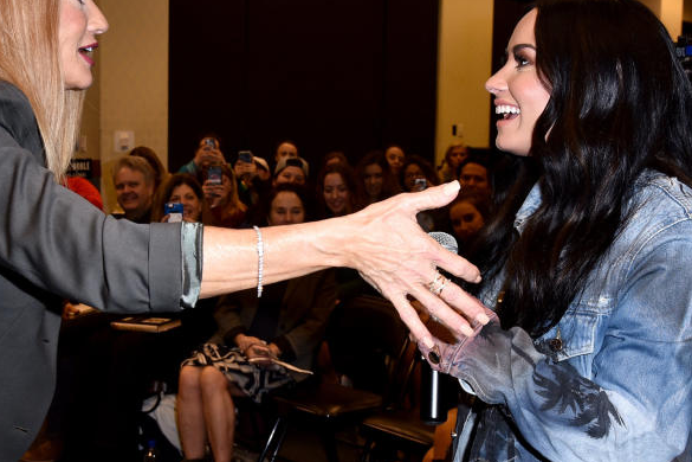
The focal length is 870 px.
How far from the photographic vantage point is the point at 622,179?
1.43m

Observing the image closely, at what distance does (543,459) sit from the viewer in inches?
54.0

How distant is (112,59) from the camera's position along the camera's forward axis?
7.12 metres

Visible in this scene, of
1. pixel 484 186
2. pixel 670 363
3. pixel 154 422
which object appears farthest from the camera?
pixel 484 186

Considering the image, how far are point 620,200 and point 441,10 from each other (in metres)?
9.91

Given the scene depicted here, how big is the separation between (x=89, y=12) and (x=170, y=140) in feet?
22.4

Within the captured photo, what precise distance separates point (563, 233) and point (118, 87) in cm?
628

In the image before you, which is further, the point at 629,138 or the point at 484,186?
the point at 484,186

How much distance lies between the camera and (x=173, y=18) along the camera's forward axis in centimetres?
816

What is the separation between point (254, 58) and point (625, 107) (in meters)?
7.84

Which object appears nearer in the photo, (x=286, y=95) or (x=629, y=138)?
(x=629, y=138)

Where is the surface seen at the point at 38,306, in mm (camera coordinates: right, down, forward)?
(-470, 115, 1315)

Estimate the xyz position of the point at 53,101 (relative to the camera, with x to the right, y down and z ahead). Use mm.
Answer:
(-474, -210, 1380)

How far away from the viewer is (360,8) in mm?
9965

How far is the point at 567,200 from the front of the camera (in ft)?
4.85

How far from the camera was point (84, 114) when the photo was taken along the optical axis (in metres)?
6.96

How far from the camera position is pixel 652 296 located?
4.23 ft

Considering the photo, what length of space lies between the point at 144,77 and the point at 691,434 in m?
6.57

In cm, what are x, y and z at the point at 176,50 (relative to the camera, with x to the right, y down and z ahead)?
(-162, -173, 822)

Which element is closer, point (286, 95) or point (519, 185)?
point (519, 185)

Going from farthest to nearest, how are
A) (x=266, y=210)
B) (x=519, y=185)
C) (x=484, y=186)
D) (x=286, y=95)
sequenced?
(x=286, y=95) > (x=484, y=186) > (x=266, y=210) > (x=519, y=185)

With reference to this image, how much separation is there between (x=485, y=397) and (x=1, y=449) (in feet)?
2.39

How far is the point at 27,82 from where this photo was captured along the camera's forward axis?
1.33m
